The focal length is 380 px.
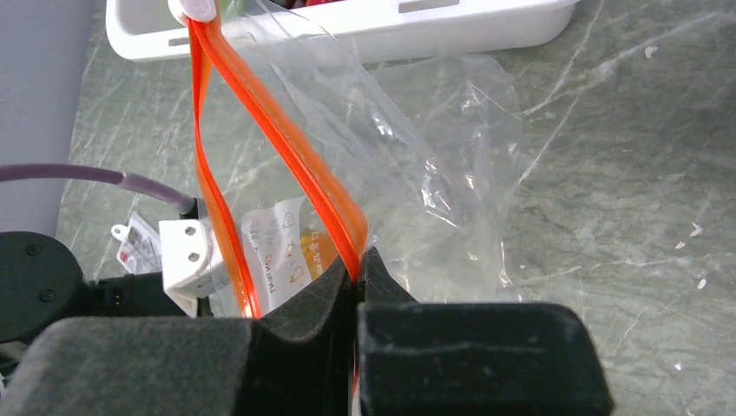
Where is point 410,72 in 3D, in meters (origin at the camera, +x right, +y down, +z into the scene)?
(0.036, -0.136, 0.383)

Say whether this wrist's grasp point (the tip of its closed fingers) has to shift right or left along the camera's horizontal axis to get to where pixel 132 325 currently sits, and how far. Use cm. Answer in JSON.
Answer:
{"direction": "left", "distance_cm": 1.7}

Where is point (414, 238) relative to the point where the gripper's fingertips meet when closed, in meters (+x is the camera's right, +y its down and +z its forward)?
(0.045, 0.014, 0.227)

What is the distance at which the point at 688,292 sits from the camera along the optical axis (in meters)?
0.289

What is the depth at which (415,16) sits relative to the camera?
0.747ft

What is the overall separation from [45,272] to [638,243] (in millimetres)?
402

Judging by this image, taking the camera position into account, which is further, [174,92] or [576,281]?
[174,92]

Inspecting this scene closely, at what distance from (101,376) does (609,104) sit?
0.370 m

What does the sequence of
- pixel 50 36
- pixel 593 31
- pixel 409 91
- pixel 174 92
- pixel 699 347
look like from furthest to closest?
pixel 50 36, pixel 174 92, pixel 409 91, pixel 593 31, pixel 699 347

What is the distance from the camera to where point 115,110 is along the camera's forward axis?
22.52 inches

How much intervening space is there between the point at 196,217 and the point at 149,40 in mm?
193

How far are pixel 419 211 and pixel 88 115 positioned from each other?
1.883 ft

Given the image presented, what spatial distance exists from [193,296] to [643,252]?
338mm

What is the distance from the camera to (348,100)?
0.392 metres

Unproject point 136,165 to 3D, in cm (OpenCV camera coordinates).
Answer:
(-35.1, -5.9, 55.0)

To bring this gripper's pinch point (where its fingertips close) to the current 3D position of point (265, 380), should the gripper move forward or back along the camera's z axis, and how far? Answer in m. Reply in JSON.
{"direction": "back", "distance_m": 0.110}

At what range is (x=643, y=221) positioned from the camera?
0.989ft

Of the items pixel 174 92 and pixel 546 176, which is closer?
pixel 546 176

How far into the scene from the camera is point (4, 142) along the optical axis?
561mm

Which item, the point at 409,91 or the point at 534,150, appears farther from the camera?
the point at 409,91

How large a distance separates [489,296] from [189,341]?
0.346 m

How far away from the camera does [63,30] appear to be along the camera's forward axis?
0.591 m

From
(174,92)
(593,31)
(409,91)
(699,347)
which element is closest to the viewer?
(699,347)

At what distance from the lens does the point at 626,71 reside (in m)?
0.308

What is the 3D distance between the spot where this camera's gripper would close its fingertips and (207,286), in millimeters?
133

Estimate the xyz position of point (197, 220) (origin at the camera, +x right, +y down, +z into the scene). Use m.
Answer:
(-0.112, 0.009, 0.237)

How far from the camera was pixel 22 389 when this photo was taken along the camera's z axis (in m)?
0.032
